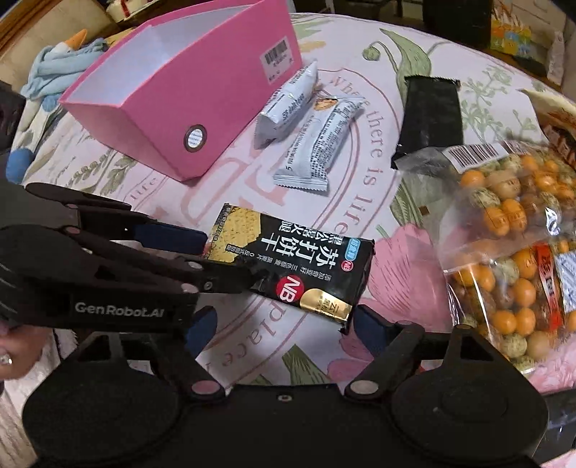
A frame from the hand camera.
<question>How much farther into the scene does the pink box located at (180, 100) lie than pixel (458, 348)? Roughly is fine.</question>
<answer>110 mm</answer>
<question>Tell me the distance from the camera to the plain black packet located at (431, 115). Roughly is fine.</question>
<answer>186 mm</answer>
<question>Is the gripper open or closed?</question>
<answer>The gripper is open, with its fingers spread apart around a packet.</answer>
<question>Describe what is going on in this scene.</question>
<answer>A black gripper is reaching over a surface covered in a floral print, with its fingers on either side of a black and gold packet. Around it are a pink box, two slim silvery-white packets, a plain black packet and clear bags of round snacks. Some cloth and other household items can be seen in the background.</answer>
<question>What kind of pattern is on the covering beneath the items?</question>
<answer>Flowers and green leaves</answer>
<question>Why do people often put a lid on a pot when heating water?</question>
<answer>A lid keeps heat in, so the water boils sooner.</answer>
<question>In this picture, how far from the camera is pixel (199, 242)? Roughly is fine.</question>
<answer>195 mm</answer>
